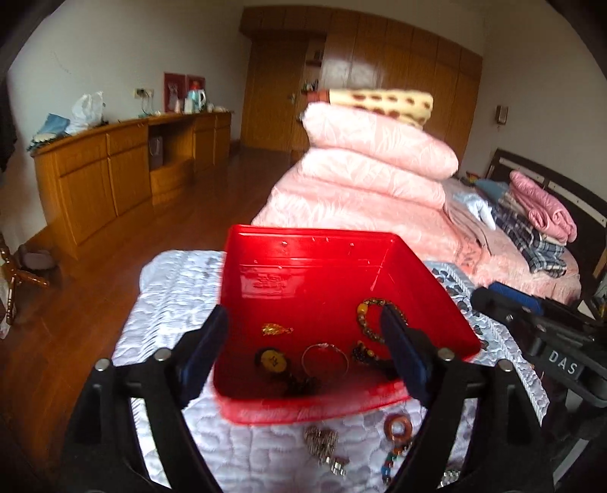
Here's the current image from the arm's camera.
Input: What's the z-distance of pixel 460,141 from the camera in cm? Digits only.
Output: 266.2
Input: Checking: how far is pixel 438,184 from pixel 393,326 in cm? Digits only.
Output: 100.5
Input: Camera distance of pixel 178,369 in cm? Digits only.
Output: 6.5
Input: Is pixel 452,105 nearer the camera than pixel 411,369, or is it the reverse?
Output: pixel 411,369
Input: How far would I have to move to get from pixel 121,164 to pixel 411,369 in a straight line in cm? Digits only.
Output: 167.8
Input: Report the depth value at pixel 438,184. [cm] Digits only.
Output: 87.6
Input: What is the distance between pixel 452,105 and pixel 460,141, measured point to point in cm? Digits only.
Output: 57.0
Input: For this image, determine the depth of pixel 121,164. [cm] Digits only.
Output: 107.7
